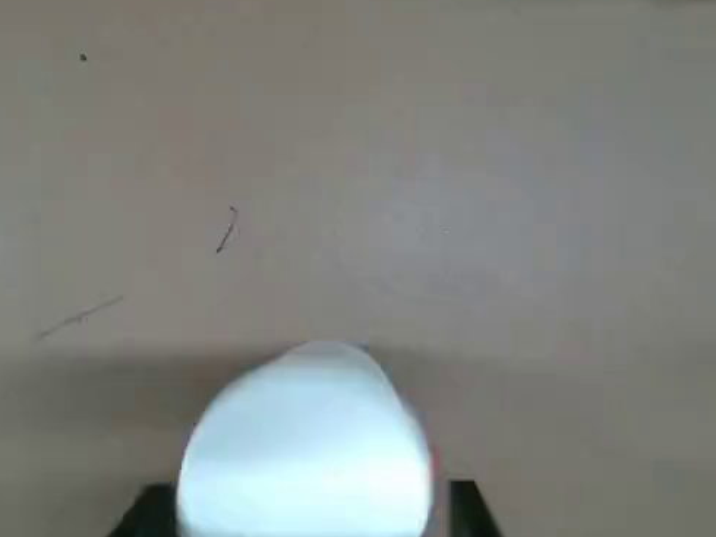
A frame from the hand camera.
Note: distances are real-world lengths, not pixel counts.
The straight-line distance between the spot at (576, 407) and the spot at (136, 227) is 198 mm.
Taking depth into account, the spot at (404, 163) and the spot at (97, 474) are 184 mm apart.
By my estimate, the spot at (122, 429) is 232 mm from the camera.
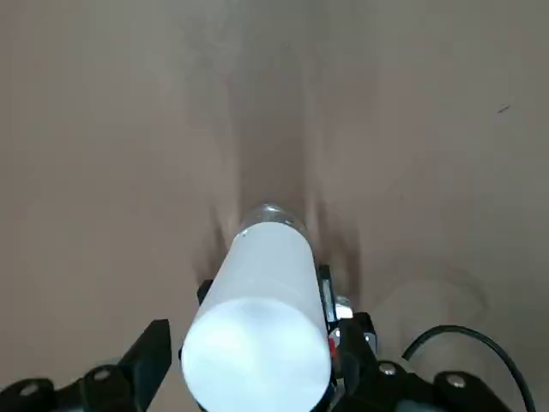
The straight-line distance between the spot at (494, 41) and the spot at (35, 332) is 501 mm.
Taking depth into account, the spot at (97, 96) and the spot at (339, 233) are 243 mm apart.
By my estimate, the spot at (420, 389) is 98 mm from the camera.
